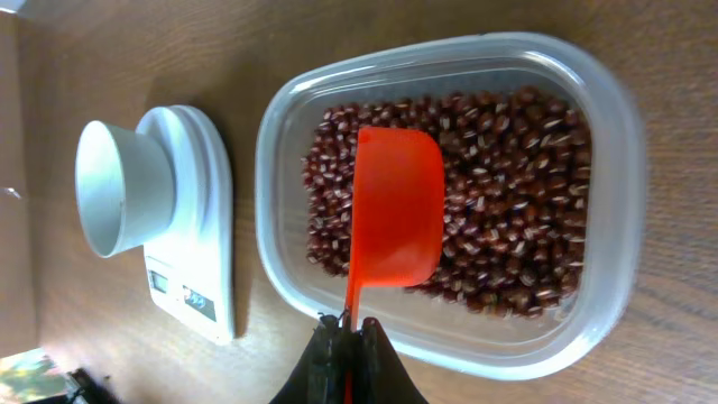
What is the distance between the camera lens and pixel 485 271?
0.514 feet

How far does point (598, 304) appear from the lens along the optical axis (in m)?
0.103

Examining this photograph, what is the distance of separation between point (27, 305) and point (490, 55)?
3.985 ft

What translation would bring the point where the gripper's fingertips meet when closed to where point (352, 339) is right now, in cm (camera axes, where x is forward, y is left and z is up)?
(-1.7, 0.0, 0.5)

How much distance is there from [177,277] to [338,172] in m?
0.270

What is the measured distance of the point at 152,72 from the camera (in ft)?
1.416

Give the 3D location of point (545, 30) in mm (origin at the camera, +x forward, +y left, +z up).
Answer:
(172, -90, 81)

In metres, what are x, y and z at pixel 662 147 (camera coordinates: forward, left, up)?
(0.148, -0.126, 0.022)

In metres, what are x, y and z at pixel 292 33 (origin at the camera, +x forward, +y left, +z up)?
(0.280, 0.049, 0.130)

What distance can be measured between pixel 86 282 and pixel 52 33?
473 millimetres

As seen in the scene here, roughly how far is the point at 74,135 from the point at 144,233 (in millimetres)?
472

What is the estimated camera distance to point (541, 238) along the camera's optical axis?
0.466 feet

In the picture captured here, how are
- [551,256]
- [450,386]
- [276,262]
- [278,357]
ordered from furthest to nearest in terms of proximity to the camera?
[278,357] > [450,386] > [276,262] > [551,256]

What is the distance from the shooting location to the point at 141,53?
0.446 metres

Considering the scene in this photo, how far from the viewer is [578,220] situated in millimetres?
130

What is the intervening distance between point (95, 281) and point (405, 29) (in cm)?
65.1

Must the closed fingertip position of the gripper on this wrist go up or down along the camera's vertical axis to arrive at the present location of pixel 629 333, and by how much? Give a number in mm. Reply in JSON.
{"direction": "down", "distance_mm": 23}

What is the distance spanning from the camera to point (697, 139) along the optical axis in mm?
142

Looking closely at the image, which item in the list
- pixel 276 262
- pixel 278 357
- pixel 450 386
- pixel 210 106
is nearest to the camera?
pixel 276 262

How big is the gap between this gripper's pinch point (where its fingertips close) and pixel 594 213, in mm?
77

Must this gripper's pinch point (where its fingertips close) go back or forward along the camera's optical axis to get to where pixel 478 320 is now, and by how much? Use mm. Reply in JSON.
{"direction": "forward", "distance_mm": 55}

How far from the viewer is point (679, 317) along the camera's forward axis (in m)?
0.148

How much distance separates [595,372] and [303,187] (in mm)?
169

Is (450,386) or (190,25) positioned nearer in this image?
(450,386)

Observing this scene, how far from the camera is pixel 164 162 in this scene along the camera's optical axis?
12.60 inches

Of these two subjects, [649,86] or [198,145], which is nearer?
[649,86]

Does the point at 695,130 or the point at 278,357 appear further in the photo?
the point at 278,357
